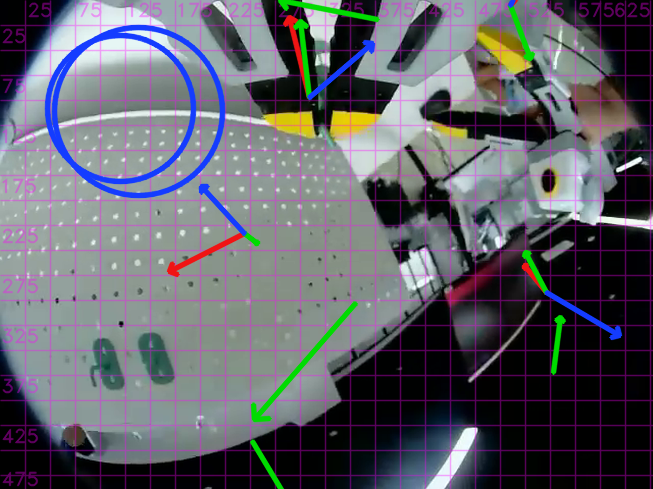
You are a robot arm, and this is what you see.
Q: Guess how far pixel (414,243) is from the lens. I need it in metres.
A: 4.935 metres
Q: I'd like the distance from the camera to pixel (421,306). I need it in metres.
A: 5.299 metres
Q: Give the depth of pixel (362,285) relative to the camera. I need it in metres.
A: 0.292 metres
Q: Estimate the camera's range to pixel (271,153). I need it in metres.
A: 0.306 metres
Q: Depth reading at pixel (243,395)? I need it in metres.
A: 0.145 metres
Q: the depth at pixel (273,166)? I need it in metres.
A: 0.296 metres
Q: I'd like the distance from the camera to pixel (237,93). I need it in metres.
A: 0.254 metres
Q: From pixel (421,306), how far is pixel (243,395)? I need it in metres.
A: 6.123 metres
